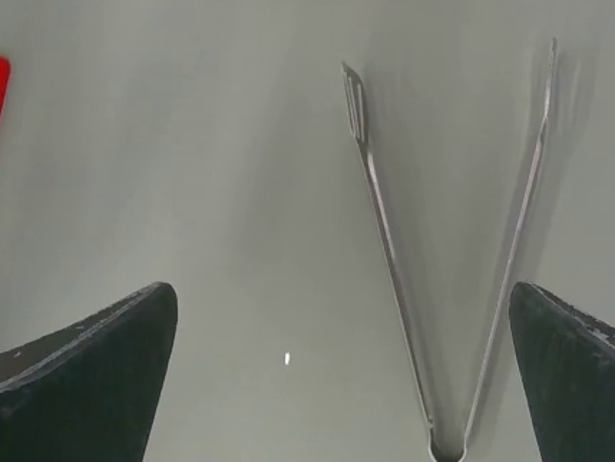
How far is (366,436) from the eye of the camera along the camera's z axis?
381 mm

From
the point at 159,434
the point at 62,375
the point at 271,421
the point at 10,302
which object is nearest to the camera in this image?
the point at 62,375

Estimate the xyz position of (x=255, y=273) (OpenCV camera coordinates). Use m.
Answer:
(-0.038, 0.031, 0.425)

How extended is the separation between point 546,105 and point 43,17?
460mm

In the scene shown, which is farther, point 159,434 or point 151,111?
point 151,111

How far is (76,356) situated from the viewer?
9.9 cm

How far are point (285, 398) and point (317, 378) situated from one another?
1.13 inches

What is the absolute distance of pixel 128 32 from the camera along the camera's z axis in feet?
1.633

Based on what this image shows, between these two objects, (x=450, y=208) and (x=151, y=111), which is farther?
(x=151, y=111)

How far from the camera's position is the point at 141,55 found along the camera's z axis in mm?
489

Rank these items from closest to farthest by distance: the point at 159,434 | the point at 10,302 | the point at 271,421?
1. the point at 271,421
2. the point at 159,434
3. the point at 10,302

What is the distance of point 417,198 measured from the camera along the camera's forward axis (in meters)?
0.382

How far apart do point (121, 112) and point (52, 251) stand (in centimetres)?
13.5

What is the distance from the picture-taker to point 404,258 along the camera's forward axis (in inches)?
15.01

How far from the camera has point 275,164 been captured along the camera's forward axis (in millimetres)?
427

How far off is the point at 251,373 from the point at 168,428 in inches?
3.30

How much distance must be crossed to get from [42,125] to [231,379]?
293mm

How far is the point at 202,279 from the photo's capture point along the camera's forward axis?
443 millimetres

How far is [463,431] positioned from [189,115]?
0.315m

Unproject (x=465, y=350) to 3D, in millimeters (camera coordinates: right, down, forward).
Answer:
(103, 78, 359)

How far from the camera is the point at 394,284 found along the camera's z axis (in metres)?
0.381

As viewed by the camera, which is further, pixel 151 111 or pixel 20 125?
pixel 20 125

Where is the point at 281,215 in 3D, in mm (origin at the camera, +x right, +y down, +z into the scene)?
(-18, -11, 421)
